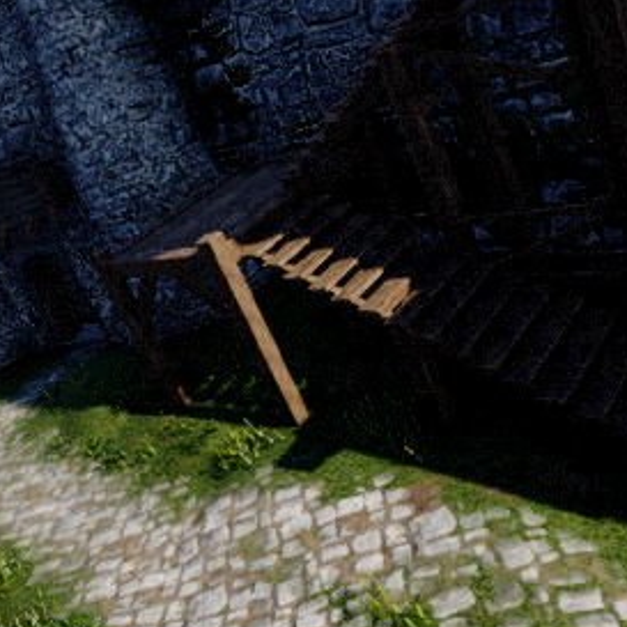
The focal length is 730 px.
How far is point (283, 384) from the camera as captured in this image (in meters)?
10.9

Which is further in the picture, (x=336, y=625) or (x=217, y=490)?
(x=217, y=490)

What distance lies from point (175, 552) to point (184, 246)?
4.35 m

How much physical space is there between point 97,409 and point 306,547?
23.9 feet

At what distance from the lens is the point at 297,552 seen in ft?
29.3

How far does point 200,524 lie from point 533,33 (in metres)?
8.80

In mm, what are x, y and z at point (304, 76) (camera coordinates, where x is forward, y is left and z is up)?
(14307, 244, 4714)

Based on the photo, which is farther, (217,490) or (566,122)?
(566,122)

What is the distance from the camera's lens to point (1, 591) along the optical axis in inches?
403

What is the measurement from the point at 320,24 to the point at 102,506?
9.33 m

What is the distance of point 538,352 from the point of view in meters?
8.96

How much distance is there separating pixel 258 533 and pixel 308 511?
0.71 metres

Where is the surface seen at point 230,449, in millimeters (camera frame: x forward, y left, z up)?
(11101, 1299, -1995)

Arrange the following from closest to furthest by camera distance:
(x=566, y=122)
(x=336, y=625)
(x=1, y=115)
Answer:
(x=336, y=625) < (x=566, y=122) < (x=1, y=115)

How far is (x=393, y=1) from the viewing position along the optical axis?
40.5 ft

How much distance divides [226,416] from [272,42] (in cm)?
740

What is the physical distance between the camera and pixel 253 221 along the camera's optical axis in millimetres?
10598

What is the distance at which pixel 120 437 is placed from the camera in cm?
1358

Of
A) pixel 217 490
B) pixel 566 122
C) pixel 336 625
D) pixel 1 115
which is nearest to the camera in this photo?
pixel 336 625

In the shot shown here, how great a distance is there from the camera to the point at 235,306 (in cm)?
1038

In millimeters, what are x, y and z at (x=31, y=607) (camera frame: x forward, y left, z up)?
(8809, 3431, -3504)

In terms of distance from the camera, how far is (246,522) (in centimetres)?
973
